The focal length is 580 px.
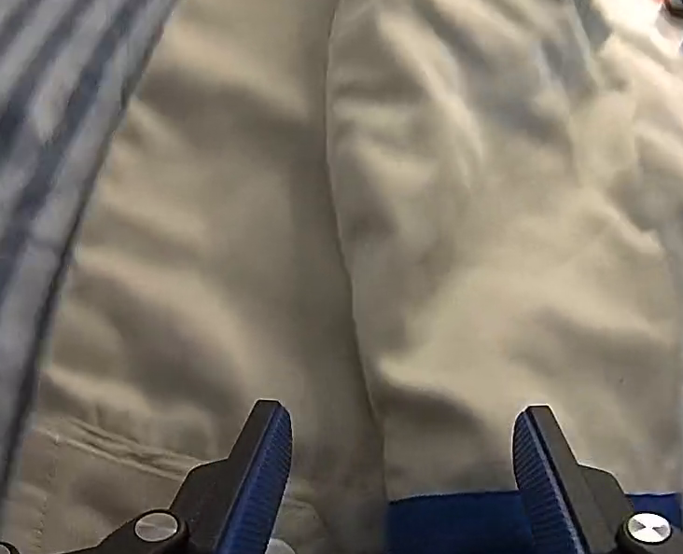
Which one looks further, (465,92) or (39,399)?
(465,92)

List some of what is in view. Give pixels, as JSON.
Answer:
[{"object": "beige jacket", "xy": [489, 169]}]

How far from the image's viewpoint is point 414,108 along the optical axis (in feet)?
0.646

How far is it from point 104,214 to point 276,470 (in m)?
0.112

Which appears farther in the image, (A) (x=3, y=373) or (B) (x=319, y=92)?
(B) (x=319, y=92)

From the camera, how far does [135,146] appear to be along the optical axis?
0.634 feet

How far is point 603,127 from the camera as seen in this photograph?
263 mm

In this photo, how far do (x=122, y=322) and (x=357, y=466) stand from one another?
85mm

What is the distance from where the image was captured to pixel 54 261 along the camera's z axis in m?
0.171

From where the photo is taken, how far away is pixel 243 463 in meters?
0.098

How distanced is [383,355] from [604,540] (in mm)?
101

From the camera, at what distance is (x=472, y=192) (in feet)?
0.669

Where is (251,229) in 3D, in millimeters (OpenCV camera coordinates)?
(-31, -16, 197)

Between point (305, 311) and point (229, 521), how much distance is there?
0.367ft

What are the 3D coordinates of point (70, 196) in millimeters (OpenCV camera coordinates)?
(-94, -27, 181)

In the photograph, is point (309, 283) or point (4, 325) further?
point (309, 283)

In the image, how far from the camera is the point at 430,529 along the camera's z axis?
0.486 feet

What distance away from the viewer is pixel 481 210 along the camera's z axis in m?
0.207
